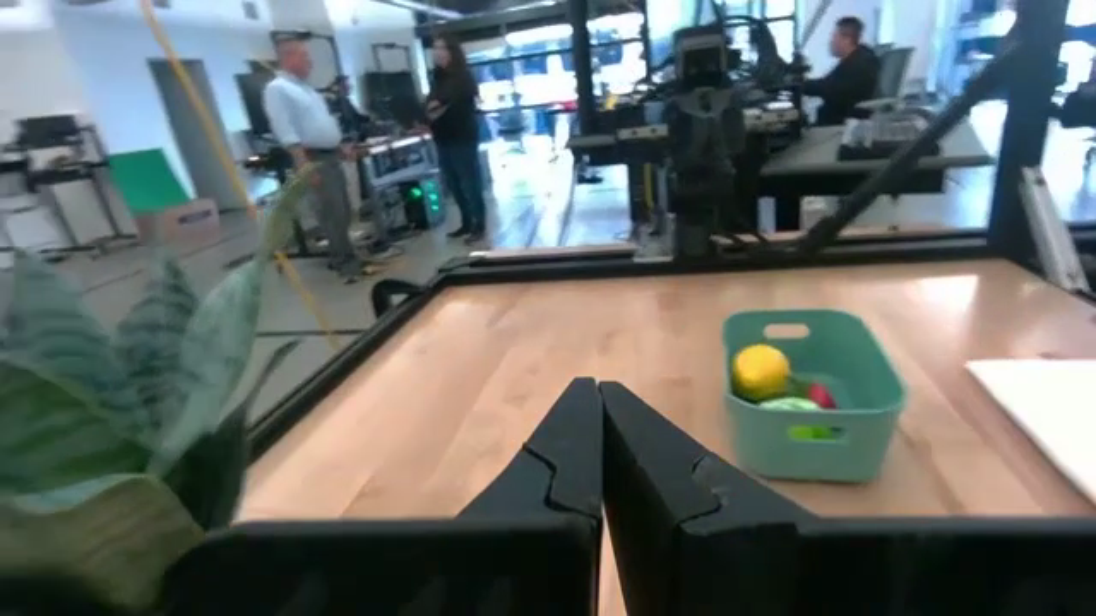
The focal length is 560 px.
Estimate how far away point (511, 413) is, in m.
0.469
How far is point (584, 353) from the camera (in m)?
0.560
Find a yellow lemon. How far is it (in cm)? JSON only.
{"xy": [759, 367], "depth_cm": 42.0}
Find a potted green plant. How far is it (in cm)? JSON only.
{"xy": [124, 442], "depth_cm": 16.6}
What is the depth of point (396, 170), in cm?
448.0
